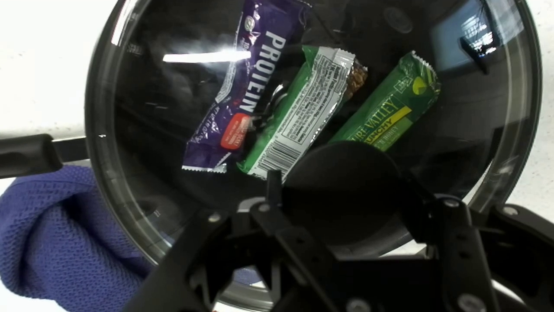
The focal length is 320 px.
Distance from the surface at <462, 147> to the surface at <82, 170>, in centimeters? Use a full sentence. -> The distance from the surface at <82, 170> to the surface at <462, 147> is 31.7 cm.
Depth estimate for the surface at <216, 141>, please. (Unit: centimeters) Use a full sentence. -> The distance from the camera to the surface at <216, 141> is 24.7 cm.
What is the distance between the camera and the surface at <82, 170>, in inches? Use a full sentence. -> The distance from the camera to the surface at <82, 170> is 10.5 in.
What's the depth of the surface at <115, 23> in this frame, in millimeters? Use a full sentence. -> The surface at <115, 23> has a depth from the camera of 172 mm.
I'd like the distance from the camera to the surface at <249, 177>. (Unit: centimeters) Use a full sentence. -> Along the camera's viewing axis, the surface at <249, 177> is 29.2 cm out.
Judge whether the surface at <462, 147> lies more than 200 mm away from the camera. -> yep
